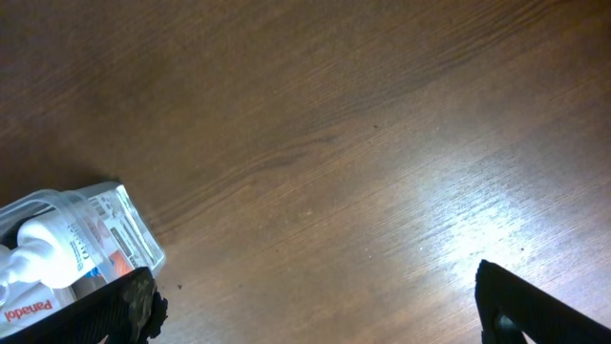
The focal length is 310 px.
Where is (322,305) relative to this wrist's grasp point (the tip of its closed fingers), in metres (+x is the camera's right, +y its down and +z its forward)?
(0.023, 0.124, 0.272)

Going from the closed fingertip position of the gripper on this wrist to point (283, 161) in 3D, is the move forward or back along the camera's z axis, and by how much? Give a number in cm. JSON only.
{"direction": "forward", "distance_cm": 24.0}

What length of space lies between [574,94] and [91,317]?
1.417 ft

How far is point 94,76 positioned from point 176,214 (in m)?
0.166

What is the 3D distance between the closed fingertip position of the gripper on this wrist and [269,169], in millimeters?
247

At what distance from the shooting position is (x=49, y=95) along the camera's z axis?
12.63 inches

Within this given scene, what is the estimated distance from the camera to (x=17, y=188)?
34.0cm

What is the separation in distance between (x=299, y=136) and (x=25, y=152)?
297 mm

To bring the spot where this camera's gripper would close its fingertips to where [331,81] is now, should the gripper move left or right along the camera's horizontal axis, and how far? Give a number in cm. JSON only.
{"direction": "right", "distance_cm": 3.0}

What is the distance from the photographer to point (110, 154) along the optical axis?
0.332m

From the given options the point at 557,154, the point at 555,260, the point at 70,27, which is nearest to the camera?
the point at 70,27

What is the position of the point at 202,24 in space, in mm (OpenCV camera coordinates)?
(-100, -147, 308)

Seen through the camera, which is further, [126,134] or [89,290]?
[89,290]

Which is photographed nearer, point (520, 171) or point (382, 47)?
point (382, 47)

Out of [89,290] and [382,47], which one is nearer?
[382,47]

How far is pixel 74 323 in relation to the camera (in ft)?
0.208

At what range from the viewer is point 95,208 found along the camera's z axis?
0.276 m

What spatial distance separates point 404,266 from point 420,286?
3.3 centimetres

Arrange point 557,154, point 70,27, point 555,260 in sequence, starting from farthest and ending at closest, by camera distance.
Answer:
point 555,260 → point 557,154 → point 70,27

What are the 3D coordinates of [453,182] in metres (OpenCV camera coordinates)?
(0.166, 0.013, 0.339)

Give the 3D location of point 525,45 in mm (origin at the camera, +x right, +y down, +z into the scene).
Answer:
(227, -128, 312)

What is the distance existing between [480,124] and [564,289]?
226 mm

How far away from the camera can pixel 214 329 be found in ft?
1.224

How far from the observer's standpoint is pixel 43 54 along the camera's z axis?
0.314 metres

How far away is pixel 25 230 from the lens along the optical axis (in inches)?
9.59

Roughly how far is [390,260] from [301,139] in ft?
0.566

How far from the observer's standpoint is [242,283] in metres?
0.362
